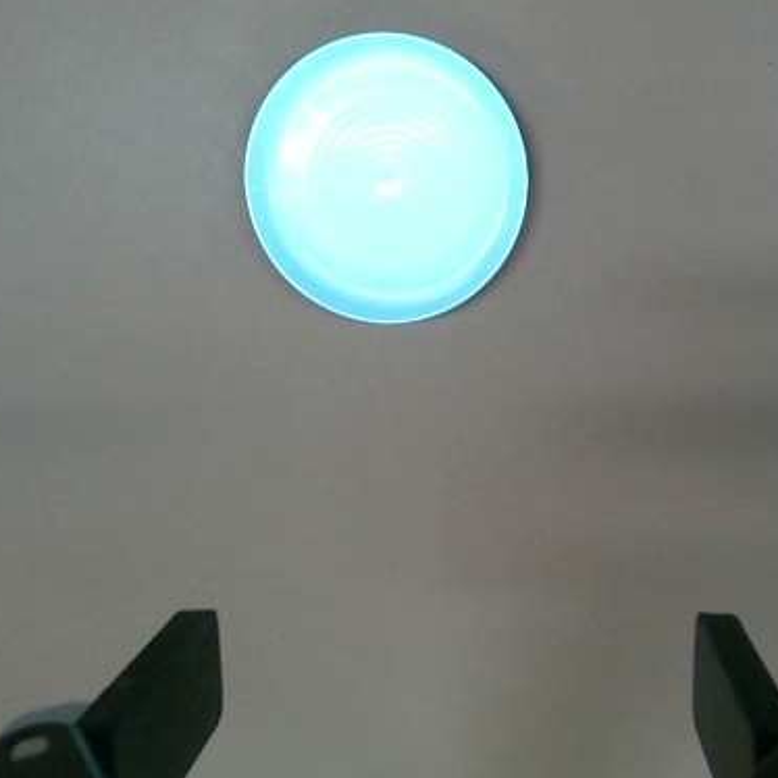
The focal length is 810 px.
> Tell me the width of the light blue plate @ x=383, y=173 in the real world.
About 18.5 cm
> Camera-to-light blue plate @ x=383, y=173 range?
About 53.4 cm
